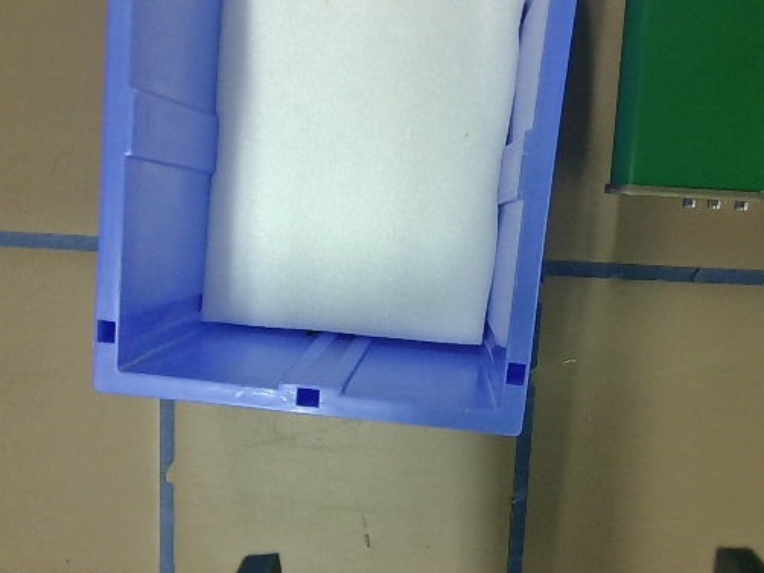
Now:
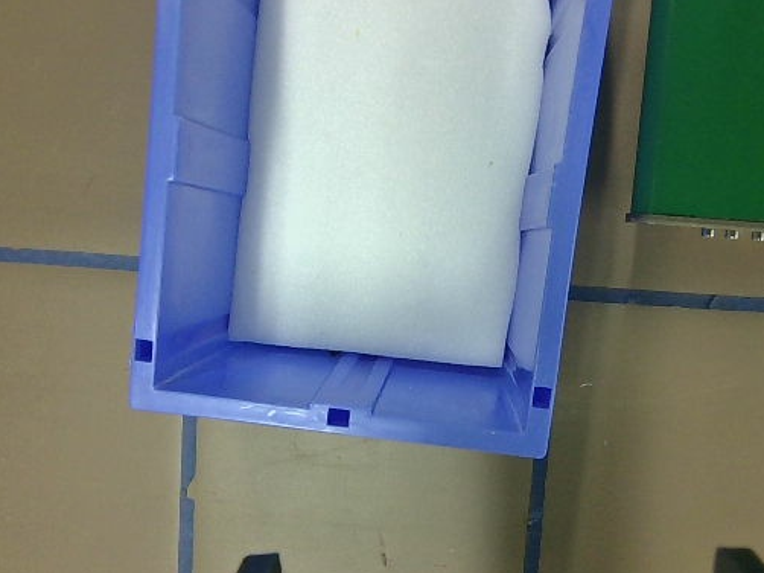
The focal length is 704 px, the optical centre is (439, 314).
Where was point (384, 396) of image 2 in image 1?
[357, 376]
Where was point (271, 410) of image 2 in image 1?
[239, 391]
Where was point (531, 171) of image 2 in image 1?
[508, 142]
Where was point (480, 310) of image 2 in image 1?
[458, 286]
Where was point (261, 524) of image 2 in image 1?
[242, 508]
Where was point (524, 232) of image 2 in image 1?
[501, 205]
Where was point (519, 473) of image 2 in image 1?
[502, 451]
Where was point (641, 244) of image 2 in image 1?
[622, 216]
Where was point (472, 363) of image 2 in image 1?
[451, 341]
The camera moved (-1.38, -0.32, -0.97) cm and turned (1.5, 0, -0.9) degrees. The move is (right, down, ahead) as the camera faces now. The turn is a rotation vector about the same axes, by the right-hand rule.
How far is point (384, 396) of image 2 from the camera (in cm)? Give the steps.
Same point in image 1: (357, 376)
Lens distortion: small
Without the rotation = (357, 376) rotated by (-1.5, 0, 0.9) degrees = (356, 393)
Disparity in x = 356 - 384 = -28 px
Pixels from centre = 356 - 439 = -83 px
Depth = (focal length * move right - pixels from centre * move ahead) / disparity = (704 * (-1.38) - (-83) * (-0.97)) / (-28) = (-971.52 - 80.51) / (-28) = -1052.03 / (-28) = 37.6 cm
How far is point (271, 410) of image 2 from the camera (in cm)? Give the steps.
Same point in image 1: (239, 391)
Lens distortion: small
Without the rotation = (239, 391) rotated by (-1.5, 0, 0.9) degrees = (237, 407)
Disparity in x = 237 - 271 = -34 px
Pixels from centre = 237 - 439 = -202 px
Depth = (focal length * move right - pixels from centre * move ahead) / disparity = (704 * (-1.38) - (-202) * (-0.97)) / (-34) = (-971.52 - 195.94) / (-34) = -1167.46 / (-34) = 34.3 cm
